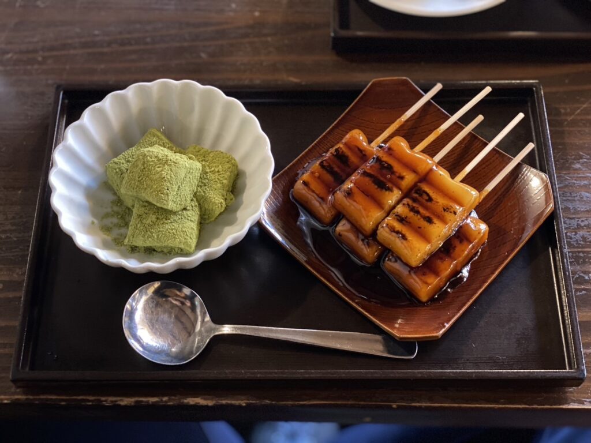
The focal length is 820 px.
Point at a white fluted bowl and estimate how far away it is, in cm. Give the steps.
Location: (182, 129)
Endpoints: (51, 186), (269, 143)
Size in pixels = √((269 - 51)² + (186 - 143)²) = 222 px
Physical size ≈ 13.3 cm
Depth = focal length × physical size / size in pixels = 820 × 13.3 / 222 = 49.1 cm
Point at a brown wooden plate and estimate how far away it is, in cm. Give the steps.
Location: (371, 283)
Endpoints: (272, 233), (551, 195)
Size in pixels = √((551 - 272)² + (233 - 195)²) = 282 px
Physical size ≈ 16.8 cm
Depth = focal length × physical size / size in pixels = 820 × 16.8 / 282 = 48.9 cm
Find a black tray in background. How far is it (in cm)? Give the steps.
Location: (292, 293)
Endpoints: (23, 297), (565, 268)
Size in pixels = √((565 - 23)² + (297 - 268)²) = 543 px
Physical size ≈ 31.3 cm
Depth = focal length × physical size / size in pixels = 820 × 31.3 / 543 = 47.3 cm
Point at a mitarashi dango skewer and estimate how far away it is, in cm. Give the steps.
Location: (448, 251)
Endpoints: (409, 292), (533, 144)
Size in pixels = √((533 - 409)² + (292 - 144)²) = 193 px
Physical size ≈ 11.0 cm
Depth = focal length × physical size / size in pixels = 820 × 11.0 / 193 = 46.7 cm
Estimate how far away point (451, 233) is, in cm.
47.1
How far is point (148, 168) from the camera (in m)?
0.461
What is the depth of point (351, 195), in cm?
47.5
